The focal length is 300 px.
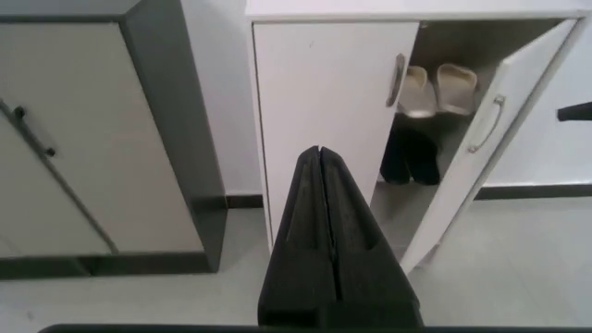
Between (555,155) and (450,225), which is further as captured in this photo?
(555,155)

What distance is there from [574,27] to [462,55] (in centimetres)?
29.4

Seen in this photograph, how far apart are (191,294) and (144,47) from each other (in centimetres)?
73.8

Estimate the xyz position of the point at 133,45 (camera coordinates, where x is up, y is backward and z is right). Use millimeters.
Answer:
(184, -445, -233)

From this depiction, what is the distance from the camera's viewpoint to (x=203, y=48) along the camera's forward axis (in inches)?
28.66

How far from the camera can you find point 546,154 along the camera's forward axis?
1053 mm

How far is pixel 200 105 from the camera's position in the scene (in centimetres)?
80.0

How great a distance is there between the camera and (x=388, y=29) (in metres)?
0.436

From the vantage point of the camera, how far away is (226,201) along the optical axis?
111.0 cm

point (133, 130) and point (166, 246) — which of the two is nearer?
point (133, 130)

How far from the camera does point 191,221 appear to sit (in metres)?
0.748

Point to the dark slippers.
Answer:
[413, 158]

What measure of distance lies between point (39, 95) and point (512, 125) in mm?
839

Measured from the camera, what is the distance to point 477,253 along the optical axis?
3.346ft

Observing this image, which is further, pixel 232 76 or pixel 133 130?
pixel 232 76

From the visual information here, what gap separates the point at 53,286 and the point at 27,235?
0.869ft

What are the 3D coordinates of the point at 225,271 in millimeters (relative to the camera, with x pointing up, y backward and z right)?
(-321, -986, -219)

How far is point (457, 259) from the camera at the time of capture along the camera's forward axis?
100.8cm
